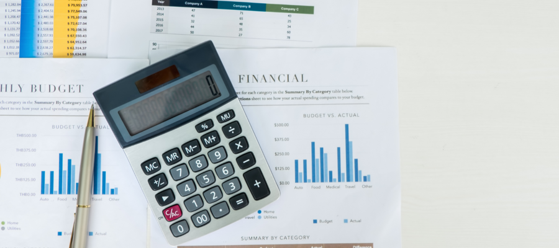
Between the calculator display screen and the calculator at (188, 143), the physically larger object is the calculator.
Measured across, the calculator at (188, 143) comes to 9.8 cm.
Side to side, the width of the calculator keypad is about 9.8 cm.
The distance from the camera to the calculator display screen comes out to 30.6 cm.
